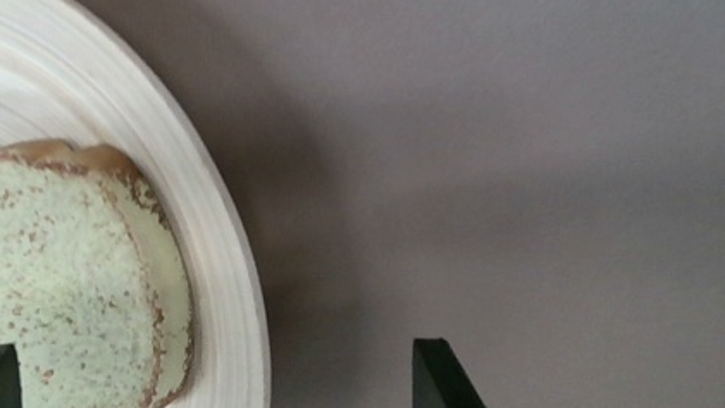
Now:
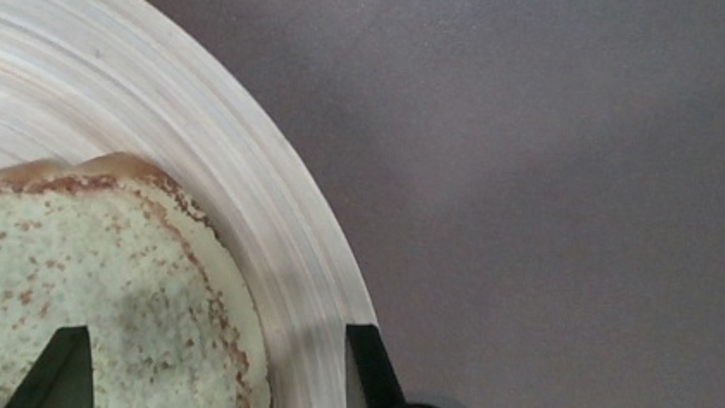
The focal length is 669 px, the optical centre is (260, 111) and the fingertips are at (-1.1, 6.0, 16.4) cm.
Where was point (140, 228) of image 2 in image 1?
[100, 207]
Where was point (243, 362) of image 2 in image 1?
[159, 315]
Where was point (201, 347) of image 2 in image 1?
[133, 298]
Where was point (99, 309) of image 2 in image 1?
[74, 255]
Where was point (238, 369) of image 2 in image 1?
[155, 319]
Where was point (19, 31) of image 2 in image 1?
[43, 49]
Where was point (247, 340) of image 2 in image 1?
[164, 299]
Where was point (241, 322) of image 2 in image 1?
[162, 286]
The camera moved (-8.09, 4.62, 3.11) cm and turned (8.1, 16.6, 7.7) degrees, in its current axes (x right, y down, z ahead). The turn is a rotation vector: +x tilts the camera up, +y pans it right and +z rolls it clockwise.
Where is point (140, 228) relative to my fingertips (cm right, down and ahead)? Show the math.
Match in image 1: (100, 207)
Lens distortion: small
Without the rotation = (100, 207) rotated by (-8.1, -16.6, -7.7) degrees = (-113, 364)
Parallax in x = -113 - 140 = -253 px
Pixels from centre = -113 - 260 = -373 px
Depth = (focal length * move right - pixels from centre * move ahead) / parallax = (669 * (-8.09) - (-373) * 3.11) / (-253) = (-5412.21 - (-1160.03)) / (-253) = -4252.18 / (-253) = 16.8 cm
Right of the camera = (x - centre x) * depth / focal length = (140 - 260) * 16.8 / 669 = -3.0 cm
Down from the camera = (y - centre y) * depth / focal length = (228 - 111) * 16.8 / 669 = 2.9 cm
Offset = (right, down, depth) - fingertips = (-3.0, 2.9, 16.8) - (-1.1, 6.0, 16.4) = (-1.9, -3.1, 0.4) cm
Between the fingers? no
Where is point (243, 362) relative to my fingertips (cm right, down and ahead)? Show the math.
Match in image 1: (159, 315)
Lens distortion: small
Without the rotation = (159, 315) rotated by (-8.1, -16.6, -7.7) degrees = (-26, 476)
Parallax in x = -26 - 243 = -269 px
Pixels from centre = -26 - 260 = -286 px
Depth = (focal length * move right - pixels from centre * move ahead) / parallax = (669 * (-8.09) - (-286) * 3.11) / (-269) = (-5412.21 - (-889.46)) / (-269) = -4522.75 / (-269) = 16.8 cm
Right of the camera = (x - centre x) * depth / focal length = (243 - 260) * 16.8 / 669 = -0.4 cm
Down from the camera = (y - centre y) * depth / focal length = (362 - 111) * 16.8 / 669 = 6.3 cm
Offset = (right, down, depth) - fingertips = (-0.4, 6.3, 16.8) - (-1.1, 6.0, 16.4) = (0.7, 0.3, 0.4) cm
Between the fingers? yes
